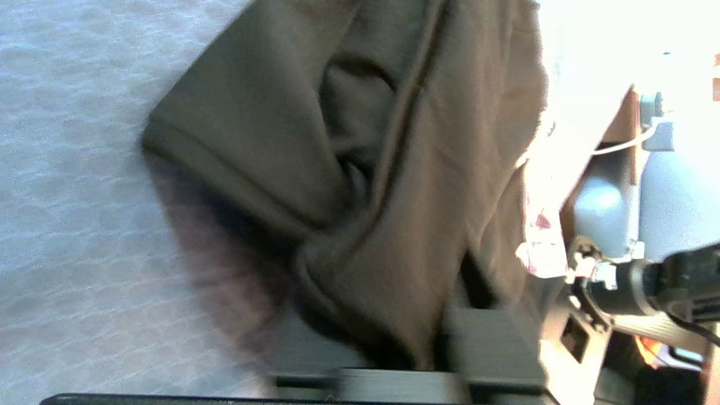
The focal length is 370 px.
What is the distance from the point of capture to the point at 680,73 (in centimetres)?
85.9

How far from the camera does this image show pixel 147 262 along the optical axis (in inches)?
4.14

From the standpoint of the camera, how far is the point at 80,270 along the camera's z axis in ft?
0.305

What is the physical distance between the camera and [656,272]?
1.576 ft

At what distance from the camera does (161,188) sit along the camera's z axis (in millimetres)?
103

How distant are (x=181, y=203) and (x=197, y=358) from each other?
0.176 feet

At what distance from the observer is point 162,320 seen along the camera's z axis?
11.1 cm

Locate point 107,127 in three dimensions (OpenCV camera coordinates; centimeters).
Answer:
(-6.5, -2.1, 9.2)

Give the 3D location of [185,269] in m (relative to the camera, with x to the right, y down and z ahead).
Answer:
(-0.055, 0.018, 0.114)

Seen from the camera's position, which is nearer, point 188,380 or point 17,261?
point 17,261

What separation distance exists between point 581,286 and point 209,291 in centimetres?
57.1

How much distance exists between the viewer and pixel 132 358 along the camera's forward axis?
105 millimetres

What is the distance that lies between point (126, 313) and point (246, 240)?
1.50 inches

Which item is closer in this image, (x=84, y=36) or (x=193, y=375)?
(x=84, y=36)

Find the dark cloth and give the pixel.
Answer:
(394, 185)

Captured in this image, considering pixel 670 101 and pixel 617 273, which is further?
pixel 670 101

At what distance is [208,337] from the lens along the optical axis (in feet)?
0.402
